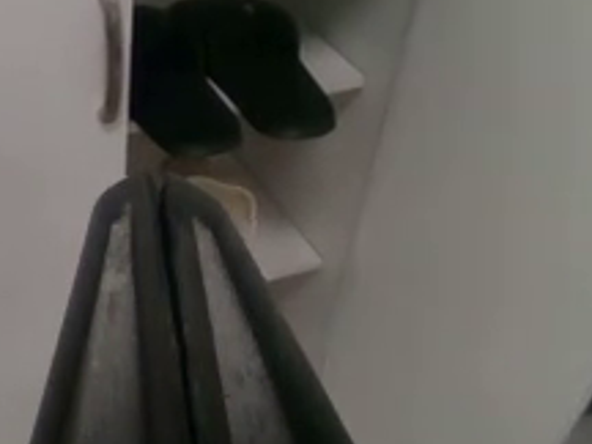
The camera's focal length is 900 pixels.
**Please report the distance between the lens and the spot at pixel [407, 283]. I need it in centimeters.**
80.3

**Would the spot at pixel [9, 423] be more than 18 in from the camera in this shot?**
yes

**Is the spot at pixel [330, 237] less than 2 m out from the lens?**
yes

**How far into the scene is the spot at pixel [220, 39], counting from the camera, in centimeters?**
74.0

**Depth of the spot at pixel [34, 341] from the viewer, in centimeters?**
64.5

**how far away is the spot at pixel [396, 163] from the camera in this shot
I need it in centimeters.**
76.9

